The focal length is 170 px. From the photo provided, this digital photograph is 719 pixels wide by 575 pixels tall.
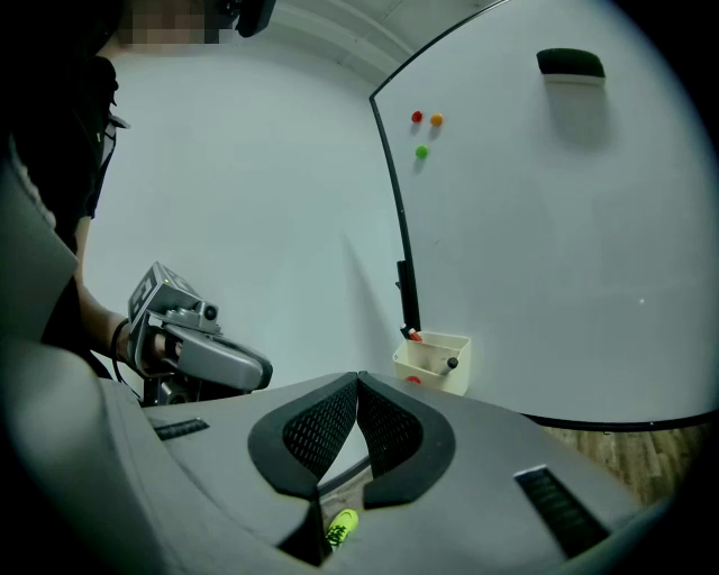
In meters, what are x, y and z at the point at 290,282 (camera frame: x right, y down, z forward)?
(-0.274, -0.017, 0.644)

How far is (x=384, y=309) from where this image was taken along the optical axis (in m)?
0.925

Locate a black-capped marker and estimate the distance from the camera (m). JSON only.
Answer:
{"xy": [453, 364], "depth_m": 0.200}

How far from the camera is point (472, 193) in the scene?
0.240 metres

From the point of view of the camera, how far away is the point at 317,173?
0.745 metres

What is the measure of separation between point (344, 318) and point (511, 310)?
64.8 cm

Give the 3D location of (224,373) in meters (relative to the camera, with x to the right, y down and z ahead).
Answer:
(-0.100, 0.064, 0.098)

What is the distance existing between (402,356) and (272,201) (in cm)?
72.8

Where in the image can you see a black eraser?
[571,63]

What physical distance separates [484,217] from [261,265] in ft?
2.211

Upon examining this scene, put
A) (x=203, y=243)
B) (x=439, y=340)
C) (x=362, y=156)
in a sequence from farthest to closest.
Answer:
1. (x=362, y=156)
2. (x=203, y=243)
3. (x=439, y=340)

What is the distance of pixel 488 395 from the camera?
0.239 meters

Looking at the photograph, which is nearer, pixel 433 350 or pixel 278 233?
pixel 433 350

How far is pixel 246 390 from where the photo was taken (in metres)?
0.102

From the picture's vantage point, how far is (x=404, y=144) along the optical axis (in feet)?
1.077

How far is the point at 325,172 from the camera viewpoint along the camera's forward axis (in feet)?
2.527

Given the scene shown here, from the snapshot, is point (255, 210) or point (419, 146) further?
point (255, 210)

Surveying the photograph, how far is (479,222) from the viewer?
9.49 inches

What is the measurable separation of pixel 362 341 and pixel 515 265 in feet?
2.365
